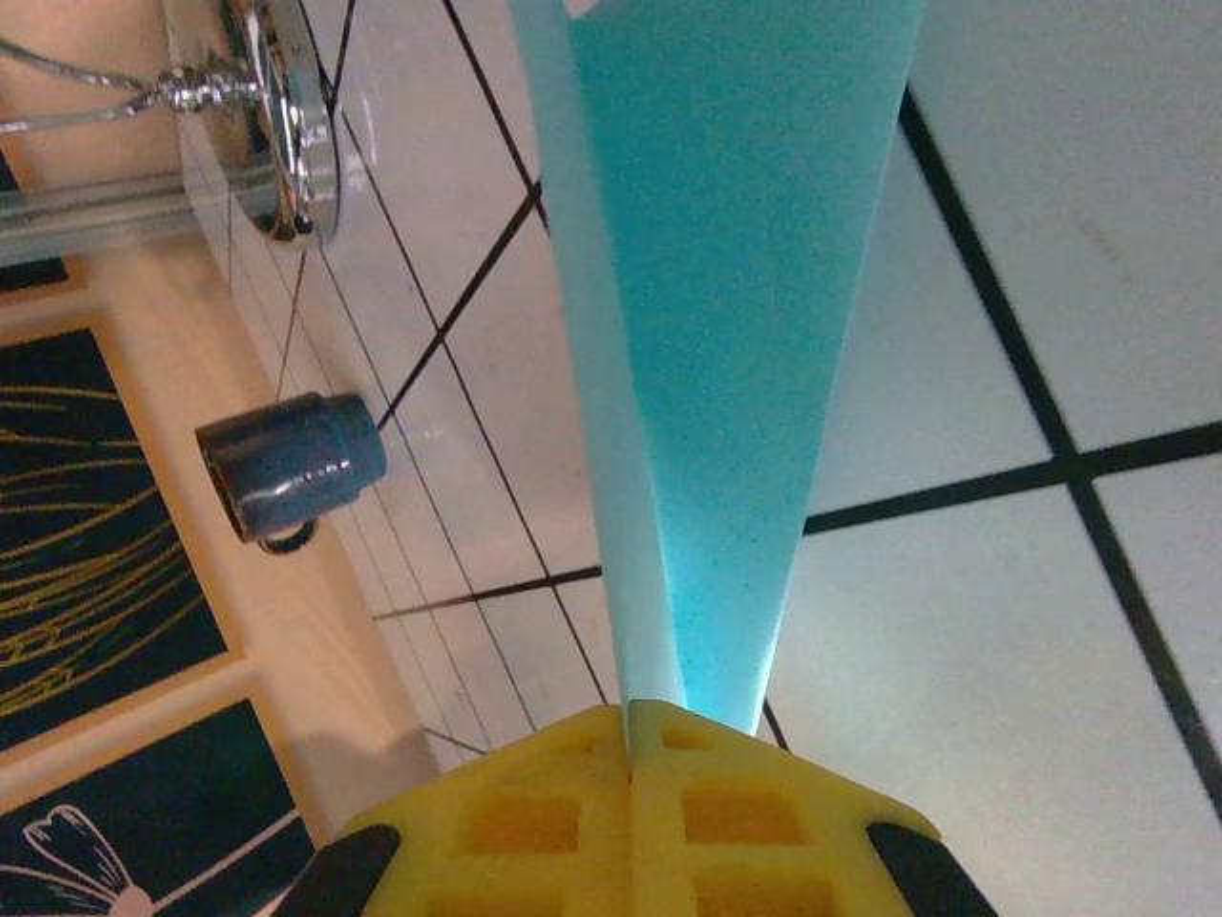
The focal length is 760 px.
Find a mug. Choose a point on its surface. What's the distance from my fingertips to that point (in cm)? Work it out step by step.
Where the fingertips would meet: at (627, 745), depth ≈ 9.3 cm
Mug: at (294, 459), depth ≈ 37.7 cm
Forward = object depth − fingertip depth = 37.7 − 9.3 = 28.4 cm
Right of the fingertips ≈ -16.0 cm
Down from the fingertips ≈ -3.8 cm
Distance = √(forward² + right² + down²) = √(28.4² + (-16.0)² + (-3.8)²) = 32.8 cm
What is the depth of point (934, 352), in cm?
11.7
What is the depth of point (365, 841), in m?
0.06
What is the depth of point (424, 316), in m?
0.29
